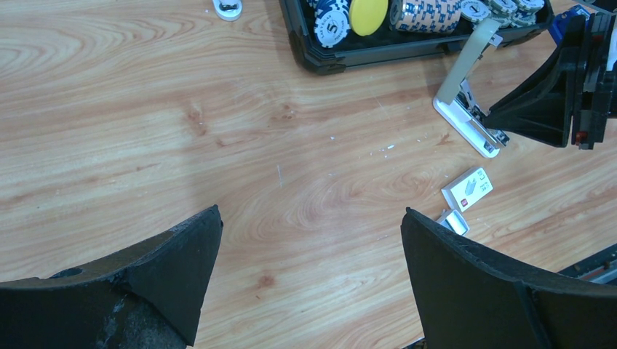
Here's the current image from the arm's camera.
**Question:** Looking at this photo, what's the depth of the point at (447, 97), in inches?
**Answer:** 13.9 inches

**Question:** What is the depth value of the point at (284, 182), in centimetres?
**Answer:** 32.0 centimetres

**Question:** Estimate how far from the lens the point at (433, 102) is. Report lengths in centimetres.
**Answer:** 37.7 centimetres

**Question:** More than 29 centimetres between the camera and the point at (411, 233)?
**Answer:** no

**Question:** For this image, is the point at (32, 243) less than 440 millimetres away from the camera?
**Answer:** yes

